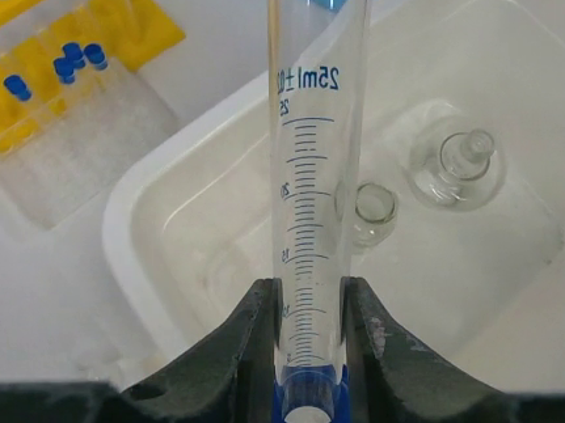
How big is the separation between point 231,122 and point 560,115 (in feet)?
0.870

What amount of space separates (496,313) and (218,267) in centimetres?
23.3

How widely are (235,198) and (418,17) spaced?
6.49 inches

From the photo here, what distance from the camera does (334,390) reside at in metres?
0.141

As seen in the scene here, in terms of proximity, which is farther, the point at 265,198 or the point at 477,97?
the point at 477,97

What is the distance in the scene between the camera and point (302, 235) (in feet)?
0.411

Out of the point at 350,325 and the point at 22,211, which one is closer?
the point at 350,325

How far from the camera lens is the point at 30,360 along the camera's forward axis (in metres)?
0.401

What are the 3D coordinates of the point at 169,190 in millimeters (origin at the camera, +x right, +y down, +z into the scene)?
(-58, -11, 271)

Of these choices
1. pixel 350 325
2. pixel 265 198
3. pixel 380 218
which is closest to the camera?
pixel 350 325

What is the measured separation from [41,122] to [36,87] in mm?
29

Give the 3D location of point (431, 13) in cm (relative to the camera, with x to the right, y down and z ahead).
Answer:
(9.4, -12.4, 31.7)

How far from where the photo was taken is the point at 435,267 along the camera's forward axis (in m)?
0.422

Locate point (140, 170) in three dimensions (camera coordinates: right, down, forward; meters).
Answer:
(-0.069, -0.020, 0.256)

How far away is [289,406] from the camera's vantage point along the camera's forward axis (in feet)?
0.457

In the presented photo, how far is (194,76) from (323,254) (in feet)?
1.239

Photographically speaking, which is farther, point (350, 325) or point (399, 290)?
point (399, 290)

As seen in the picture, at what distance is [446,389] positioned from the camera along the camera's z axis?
0.070 meters

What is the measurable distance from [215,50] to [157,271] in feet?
0.926

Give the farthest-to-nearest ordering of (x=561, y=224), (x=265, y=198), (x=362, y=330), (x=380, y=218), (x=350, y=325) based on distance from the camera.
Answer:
(x=561, y=224) → (x=265, y=198) → (x=380, y=218) → (x=350, y=325) → (x=362, y=330)

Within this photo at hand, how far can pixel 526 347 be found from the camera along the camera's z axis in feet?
1.325

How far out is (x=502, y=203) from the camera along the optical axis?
0.439 meters

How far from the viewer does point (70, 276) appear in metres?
0.419
